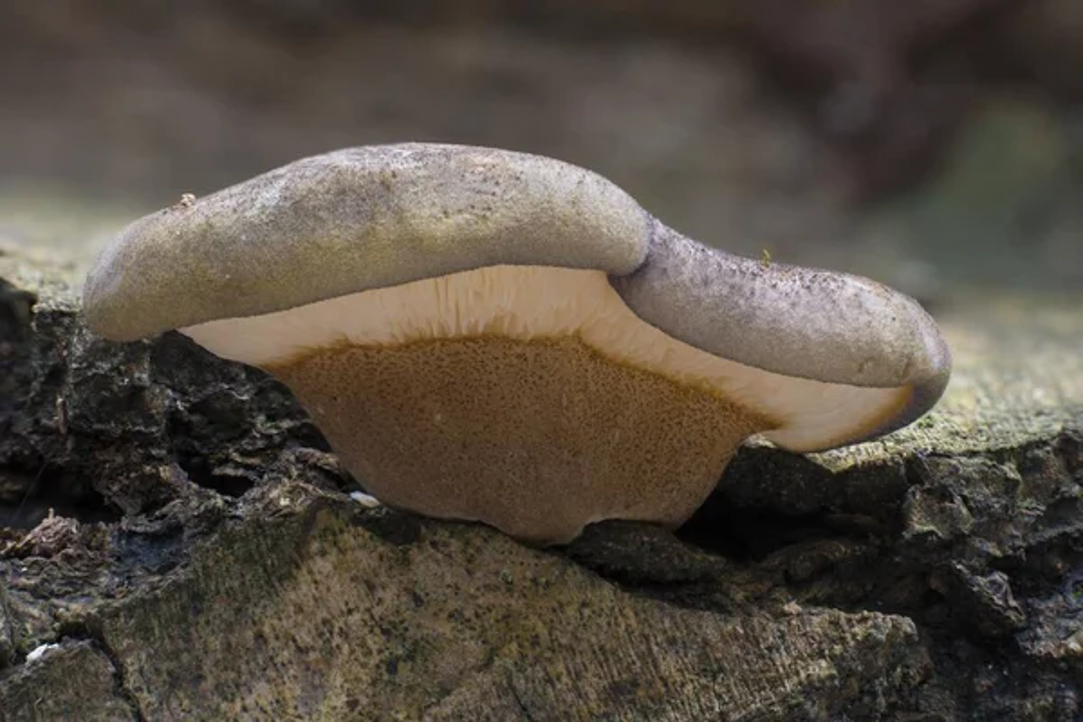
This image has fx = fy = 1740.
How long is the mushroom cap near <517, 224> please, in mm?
About 56 mm.

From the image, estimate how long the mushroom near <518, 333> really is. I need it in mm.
Around 62 mm, longest side.

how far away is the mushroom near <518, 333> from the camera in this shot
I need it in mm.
130 mm from the camera.

